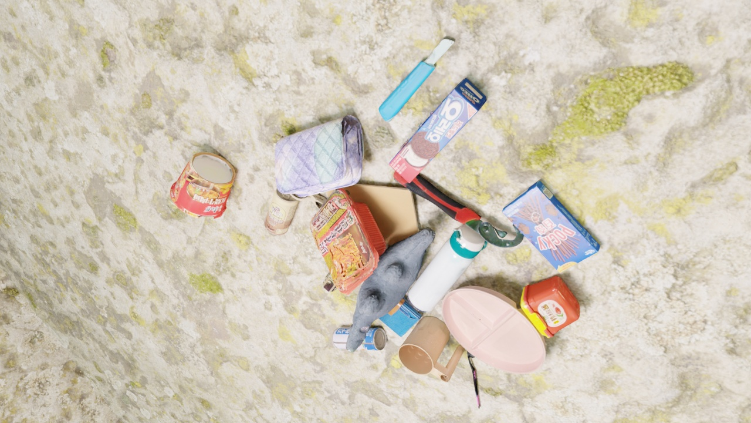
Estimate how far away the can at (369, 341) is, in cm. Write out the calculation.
Edge pixels: (332, 338), (387, 338)
Actual size ≈ 13.5 cm
Apparent size = 387 - 332 = 55 px
Focal length ≈ 540 px
Depth = focal length * actual size / apparent size = 540 * 13.5 / 55 = 132.5 cm
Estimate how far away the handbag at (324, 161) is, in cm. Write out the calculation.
Edge pixels: (275, 155), (363, 155)
Actual size ≈ 17.8 cm
Apparent size = 363 - 275 = 88 px
Depth = focal length * actual size / apparent size = 540 * 17.8 / 88 = 109.2 cm
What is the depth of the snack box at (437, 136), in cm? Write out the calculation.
Edge pixels: (477, 88), (397, 173)
Actual size ≈ 20.7 cm
Apparent size = sqrt((477 - 397)^2 + (173 - 88)^2) = 117 px
Depth = focal length * actual size / apparent size = 540 * 20.7 / 117 = 95.5 cm
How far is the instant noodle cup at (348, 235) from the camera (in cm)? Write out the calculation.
Edge pixels: (344, 189), (344, 294)
Actual size ≈ 21.6 cm
Apparent size = 294 - 189 = 105 px
Depth = focal length * actual size / apparent size = 540 * 21.6 / 105 = 111.1 cm
